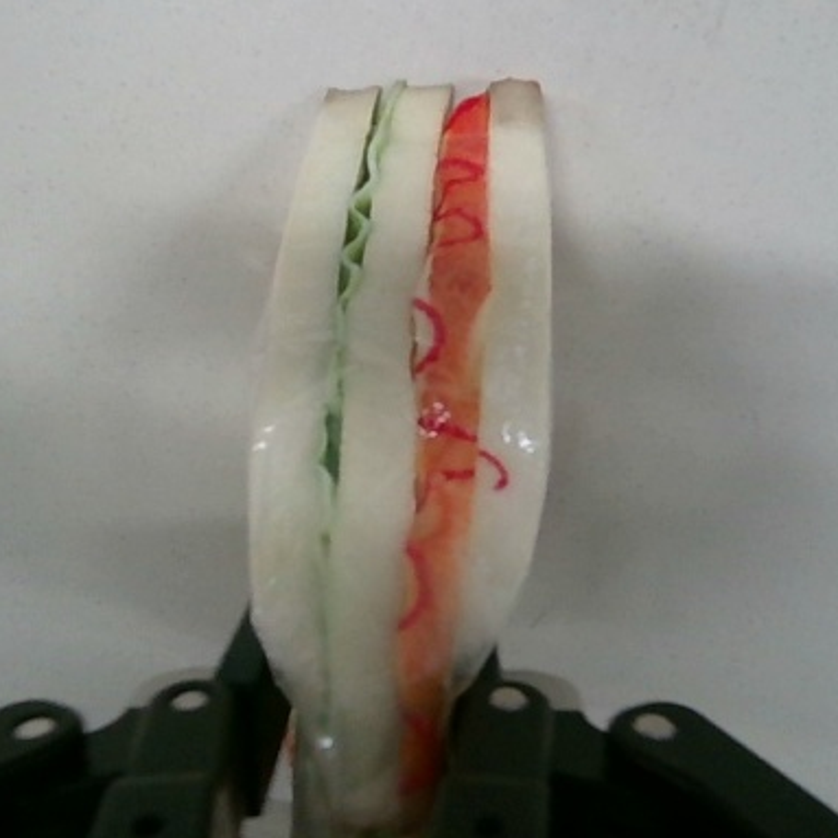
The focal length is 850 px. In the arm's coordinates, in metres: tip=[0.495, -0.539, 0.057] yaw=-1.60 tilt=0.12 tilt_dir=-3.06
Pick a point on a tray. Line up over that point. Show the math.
Tray: pixel (36, 53)
Where the gripper would land: (376, 631)
Gap right in the picture ~ -0.071 m
Gap up in the picture ~ 0.109 m
Picture right, in the arm's axes = (cos(yaw), sin(yaw)) = (cos(-1.60), sin(-1.60)) = (-0.029, -1.000)
Picture up, in the arm's axes = (-sin(yaw), cos(yaw)) = (1.000, -0.029)
Move = gap right * picture right + gap up * picture up = -0.071 * (-0.029, -1.000) + 0.109 * (1.000, -0.029) = (0.111, 0.068) m
Target = tip + move = (0.495, -0.539) + (0.111, 0.068) = (0.606, -0.471) m
Length of the move = sqrt(0.111**2 + 0.068**2) = 0.130 m
Lined up to begin with (within 0.02 m)? 0.130 >= 0.02, so no
